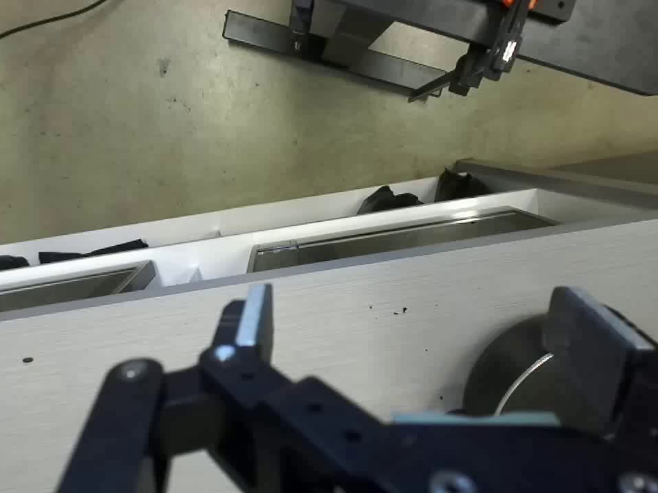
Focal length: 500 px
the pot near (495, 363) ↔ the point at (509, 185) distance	2.0 ft
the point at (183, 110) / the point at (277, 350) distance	3.5 ft
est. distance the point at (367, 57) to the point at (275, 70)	0.9 ft
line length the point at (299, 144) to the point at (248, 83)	0.7 ft
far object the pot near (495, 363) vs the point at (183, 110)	the point at (183, 110)
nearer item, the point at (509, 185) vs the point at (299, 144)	the point at (509, 185)
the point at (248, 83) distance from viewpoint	4.8 ft
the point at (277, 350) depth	2.0 ft
